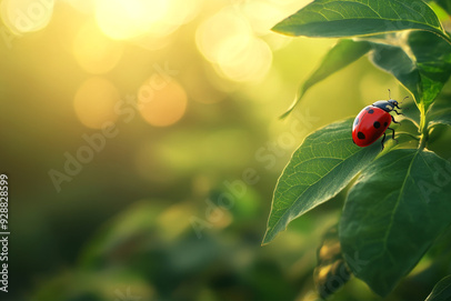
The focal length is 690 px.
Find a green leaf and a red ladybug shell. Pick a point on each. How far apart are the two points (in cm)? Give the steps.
Green leaf: pixel (397, 214), depth ~ 7.6 cm
Red ladybug shell: pixel (370, 126), depth ~ 9.5 cm
Offset across the image ~ 1.0 cm
Depth offset = 9.5 - 7.6 = 1.9 cm
Straight-line distance = sqrt(offset across the image**2 + depth offset**2) = sqrt(1.0**2 + 1.9**2) = 2.1 cm
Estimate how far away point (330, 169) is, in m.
0.092
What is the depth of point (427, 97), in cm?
9.6
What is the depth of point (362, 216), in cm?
7.6
